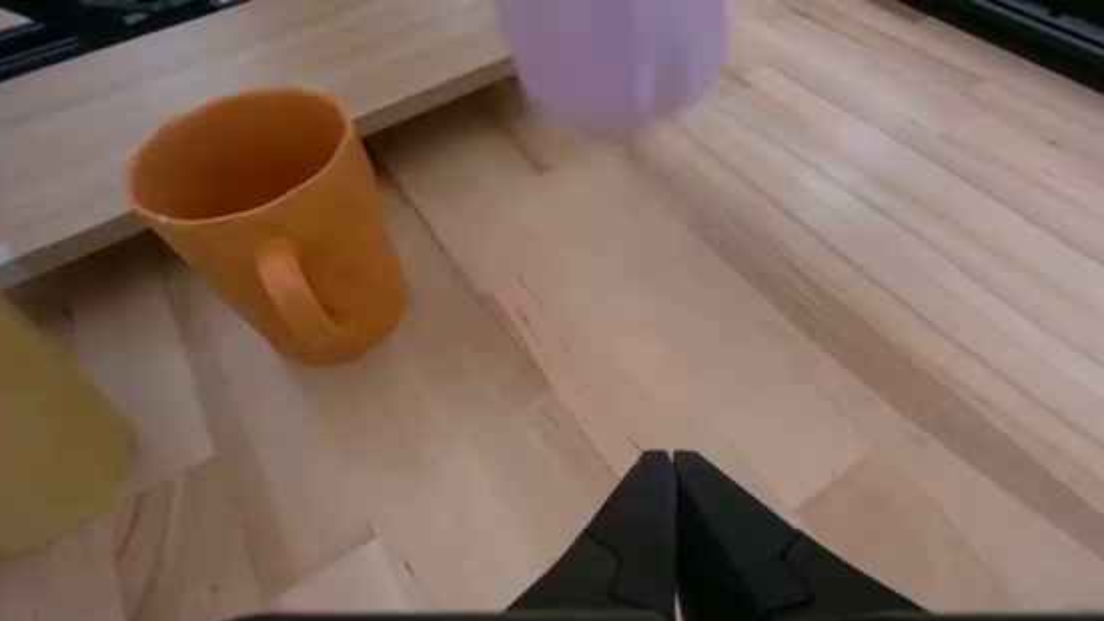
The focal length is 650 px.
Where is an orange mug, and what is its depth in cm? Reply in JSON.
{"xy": [251, 173], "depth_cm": 28.9}
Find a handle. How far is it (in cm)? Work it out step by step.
Pixel: (291, 293)
Edge pixels: (264, 244), (327, 345)
Apparent size = sqrt((327 - 264)^2 + (345 - 244)^2) = 119 px
Physical size ≈ 4.5 cm
Depth = focal length * physical size / apparent size = 650 * 4.5 / 119 = 24.6 cm
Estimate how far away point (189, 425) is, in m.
0.296
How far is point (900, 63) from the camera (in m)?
0.435
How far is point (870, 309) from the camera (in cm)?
31.0
